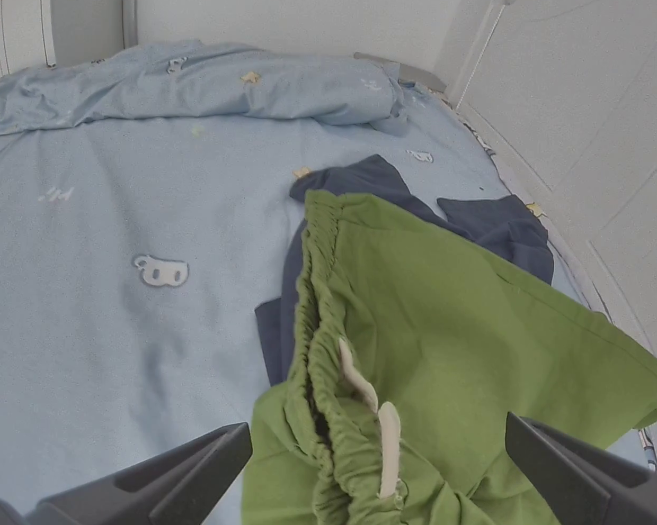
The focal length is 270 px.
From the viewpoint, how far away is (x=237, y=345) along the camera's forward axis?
0.197 metres

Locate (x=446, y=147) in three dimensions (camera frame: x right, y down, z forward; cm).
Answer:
(23.0, -23.6, 50.3)

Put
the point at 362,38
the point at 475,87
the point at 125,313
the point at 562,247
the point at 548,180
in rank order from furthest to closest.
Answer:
the point at 362,38 > the point at 475,87 > the point at 548,180 > the point at 562,247 > the point at 125,313

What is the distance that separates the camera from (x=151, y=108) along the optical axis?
0.416m

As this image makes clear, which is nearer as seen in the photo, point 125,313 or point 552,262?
point 125,313

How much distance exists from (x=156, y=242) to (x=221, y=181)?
0.112 metres

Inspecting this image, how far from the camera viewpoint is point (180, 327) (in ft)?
0.652

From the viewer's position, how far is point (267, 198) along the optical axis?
1.016 feet

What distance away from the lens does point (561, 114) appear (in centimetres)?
38.2

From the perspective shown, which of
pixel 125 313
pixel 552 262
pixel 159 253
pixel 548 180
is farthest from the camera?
pixel 548 180

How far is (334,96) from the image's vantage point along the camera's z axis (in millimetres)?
455

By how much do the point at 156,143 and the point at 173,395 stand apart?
1.203 feet

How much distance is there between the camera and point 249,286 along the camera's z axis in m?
0.233

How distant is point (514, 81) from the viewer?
0.516m

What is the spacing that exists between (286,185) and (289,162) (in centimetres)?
5.6

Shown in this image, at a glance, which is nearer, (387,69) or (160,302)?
(160,302)

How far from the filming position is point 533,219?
1.249 feet

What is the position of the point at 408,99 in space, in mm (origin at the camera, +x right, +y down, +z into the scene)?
(205, -456, 681)

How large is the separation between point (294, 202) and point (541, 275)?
0.305m

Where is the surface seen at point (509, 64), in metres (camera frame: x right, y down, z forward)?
(0.441, -0.530, 0.530)

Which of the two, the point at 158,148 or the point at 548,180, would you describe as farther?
the point at 548,180

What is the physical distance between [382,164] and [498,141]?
1.385ft

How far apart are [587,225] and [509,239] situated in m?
0.190
